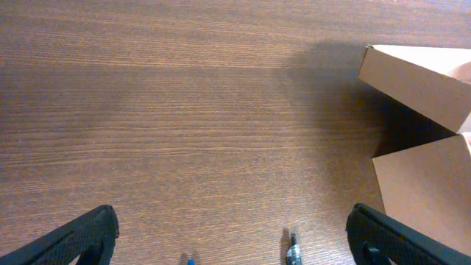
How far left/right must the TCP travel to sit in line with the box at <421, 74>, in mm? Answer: right by 171
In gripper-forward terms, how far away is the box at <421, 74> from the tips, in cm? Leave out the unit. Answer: 14.8
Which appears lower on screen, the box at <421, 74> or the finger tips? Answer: the finger tips
